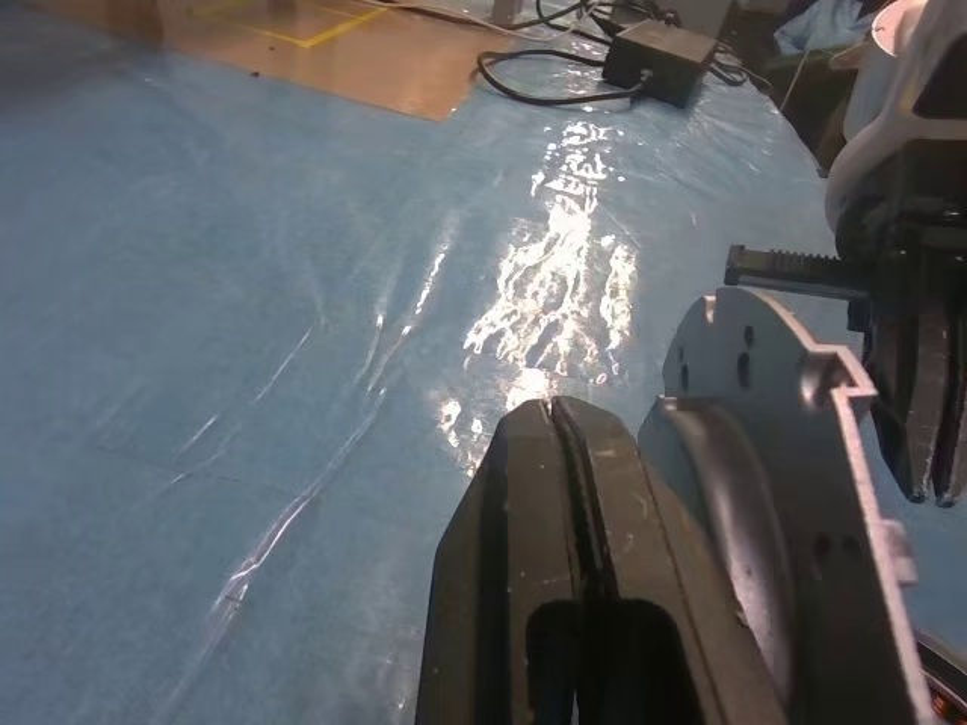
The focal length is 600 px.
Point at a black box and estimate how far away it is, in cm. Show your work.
Position in the image: (676, 53)
Opposite edges: (612, 44), (703, 75)
Size in the image = sqrt((703 - 612)^2 + (75 - 44)^2) = 96 px
True size: about 9.2 cm
Depth = focal length * true size / size in the image = 600 * 9.2 / 96 = 57.5 cm
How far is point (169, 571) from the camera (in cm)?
15.0
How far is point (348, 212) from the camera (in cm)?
29.6
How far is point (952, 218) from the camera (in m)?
0.155
